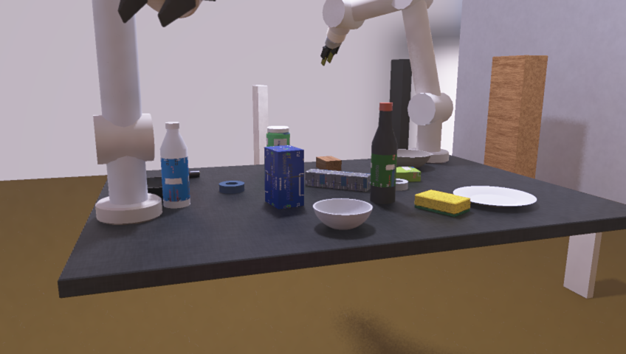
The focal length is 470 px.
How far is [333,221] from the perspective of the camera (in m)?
0.89

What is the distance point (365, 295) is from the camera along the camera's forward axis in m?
2.46

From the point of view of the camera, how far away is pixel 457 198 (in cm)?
104.0

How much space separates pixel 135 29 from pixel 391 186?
63.4cm

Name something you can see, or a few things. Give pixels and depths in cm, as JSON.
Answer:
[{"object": "plate", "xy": [495, 196], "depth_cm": 116.0}, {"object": "bottle", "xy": [174, 168], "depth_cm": 104.3}, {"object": "sponge", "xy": [442, 203], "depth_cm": 102.0}]

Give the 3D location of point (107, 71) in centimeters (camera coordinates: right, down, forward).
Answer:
(-38.7, -19.9, 89.4)

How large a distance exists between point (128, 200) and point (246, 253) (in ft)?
1.04

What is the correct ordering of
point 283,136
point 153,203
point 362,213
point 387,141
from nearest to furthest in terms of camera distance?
1. point 362,213
2. point 153,203
3. point 387,141
4. point 283,136

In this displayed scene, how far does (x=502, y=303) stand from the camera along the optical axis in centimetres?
237.6

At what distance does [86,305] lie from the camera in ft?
7.66

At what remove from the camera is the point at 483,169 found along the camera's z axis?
150.1cm

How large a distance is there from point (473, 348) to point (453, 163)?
0.87 m

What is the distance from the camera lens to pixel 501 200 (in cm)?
112.0

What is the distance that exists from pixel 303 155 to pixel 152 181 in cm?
41.8

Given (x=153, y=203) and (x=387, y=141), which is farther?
(x=387, y=141)

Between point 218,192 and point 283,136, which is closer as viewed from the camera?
point 218,192

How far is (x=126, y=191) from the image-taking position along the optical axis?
3.130 feet

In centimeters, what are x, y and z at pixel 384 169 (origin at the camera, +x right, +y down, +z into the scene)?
(16.5, -1.8, 108.7)
